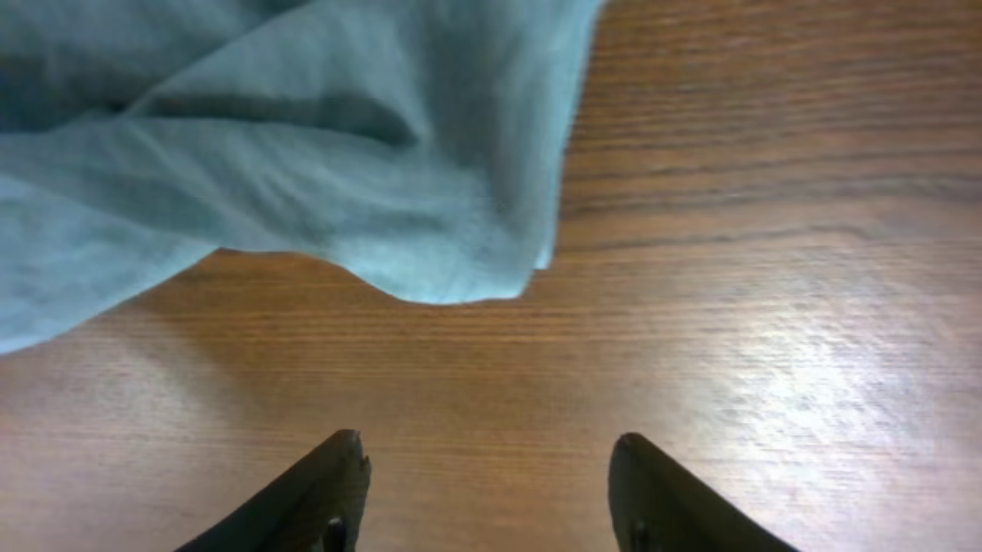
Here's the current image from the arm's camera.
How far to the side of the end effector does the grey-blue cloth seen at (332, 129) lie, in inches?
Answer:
From here, 1.6 inches to the left.
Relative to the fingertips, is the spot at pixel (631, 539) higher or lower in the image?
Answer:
The spot at pixel (631, 539) is lower in the image.
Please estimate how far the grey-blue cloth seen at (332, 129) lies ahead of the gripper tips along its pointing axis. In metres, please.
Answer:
The grey-blue cloth seen at (332, 129) is 0.065 metres ahead.
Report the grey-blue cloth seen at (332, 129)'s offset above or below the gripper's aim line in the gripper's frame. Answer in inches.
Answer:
In the end effector's frame, the vertical correction needed to align with the grey-blue cloth seen at (332, 129) is 2.0 inches up.
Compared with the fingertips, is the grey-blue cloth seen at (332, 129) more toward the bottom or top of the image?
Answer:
The grey-blue cloth seen at (332, 129) is closer to the top edge than the fingertips.
